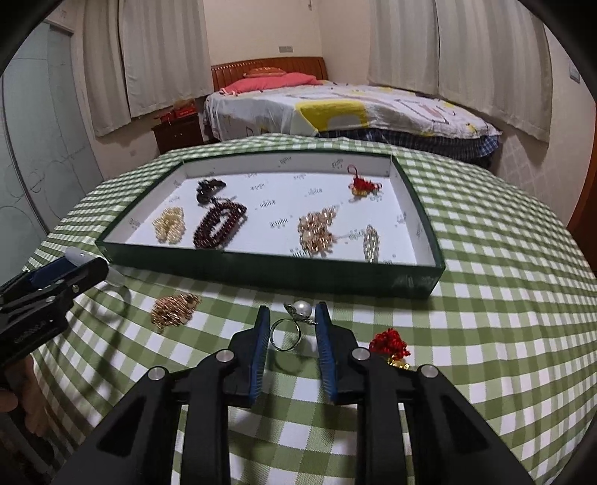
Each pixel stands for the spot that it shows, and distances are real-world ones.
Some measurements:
The distance separating pixel (157, 123) and pixel (125, 101) is roughly 50 centimetres.
Of pixel (379, 334) and pixel (157, 123), the more remote from the camera is pixel (157, 123).
Checking pixel (366, 70) against pixel (253, 191), the farther from the camera turns out to be pixel (366, 70).
The distance of pixel (379, 334) from pixel (253, 191) is about 23 centimetres.
Seen from the camera, pixel (472, 209) lies at a depth of 23 centimetres.
A straight line from pixel (472, 209) to pixel (366, 70) would be 233 centimetres long.
Relative to the camera, pixel (125, 101) sits at a depth of 139 centimetres.
The image puts pixel (405, 299) at a depth of 15 centimetres.
